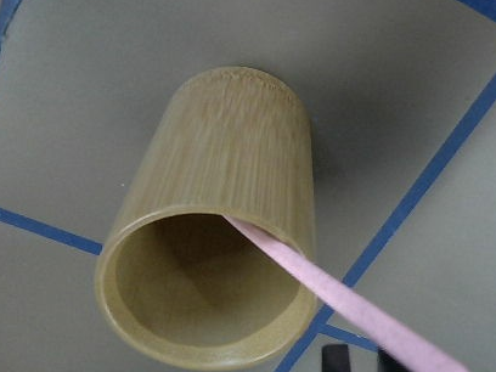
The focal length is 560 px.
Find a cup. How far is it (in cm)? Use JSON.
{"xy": [190, 293], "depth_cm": 25.4}
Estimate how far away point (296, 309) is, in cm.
22.3
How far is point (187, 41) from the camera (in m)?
0.285
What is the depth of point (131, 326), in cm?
22.0
